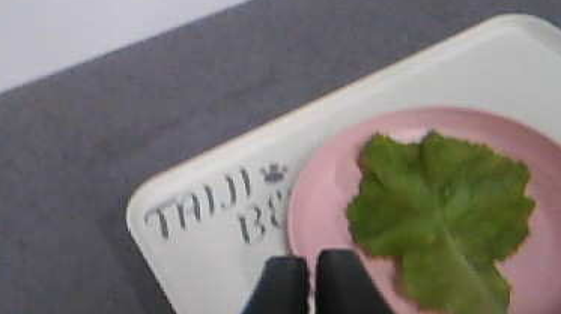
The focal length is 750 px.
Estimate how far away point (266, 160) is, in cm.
54.6
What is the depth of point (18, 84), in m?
0.644
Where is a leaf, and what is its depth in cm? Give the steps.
Position in the image: (441, 206)
Opposite edges: (352, 200), (521, 244)
Span in pixels = sqrt((521 - 352)**2 + (244 - 200)**2) = 175 px
Physical span ~ 11.0 cm
Depth = focal length * physical span / span in pixels = 750 * 11.0 / 175 = 47.1 cm
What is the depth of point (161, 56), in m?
0.659
